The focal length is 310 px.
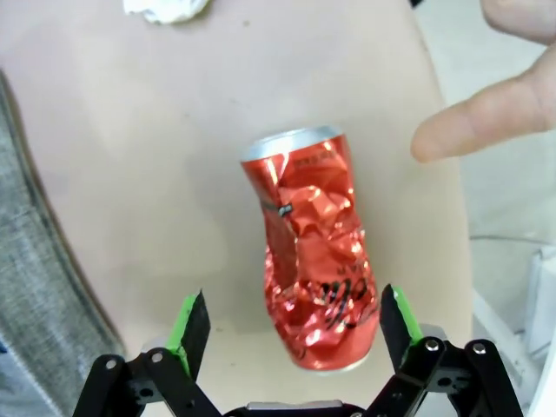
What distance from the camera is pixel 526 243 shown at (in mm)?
1106

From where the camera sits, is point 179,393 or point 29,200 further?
point 29,200

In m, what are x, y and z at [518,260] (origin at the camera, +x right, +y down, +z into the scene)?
(1.085, 0.197, 1.131)

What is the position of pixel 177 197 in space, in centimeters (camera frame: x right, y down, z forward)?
(-5.9, -1.1, 18.4)

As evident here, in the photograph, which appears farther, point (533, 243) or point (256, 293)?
point (533, 243)

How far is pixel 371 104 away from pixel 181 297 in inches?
6.65

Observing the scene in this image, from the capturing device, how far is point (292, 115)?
168 millimetres

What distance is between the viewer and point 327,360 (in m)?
0.147

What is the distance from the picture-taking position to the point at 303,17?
152mm

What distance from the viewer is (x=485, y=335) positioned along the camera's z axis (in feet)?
4.100

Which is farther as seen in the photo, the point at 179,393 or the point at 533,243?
the point at 533,243

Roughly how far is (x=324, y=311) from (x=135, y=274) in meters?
0.131

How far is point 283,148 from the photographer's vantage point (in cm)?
12.5

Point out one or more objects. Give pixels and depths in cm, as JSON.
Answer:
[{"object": "worktop", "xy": [131, 174], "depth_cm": 18.1}, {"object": "crushed red can", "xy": [312, 261], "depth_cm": 14.2}]

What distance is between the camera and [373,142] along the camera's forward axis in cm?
17.0

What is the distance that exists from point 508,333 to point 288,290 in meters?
1.709

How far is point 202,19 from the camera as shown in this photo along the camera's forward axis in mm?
154

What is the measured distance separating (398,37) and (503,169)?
1206 millimetres
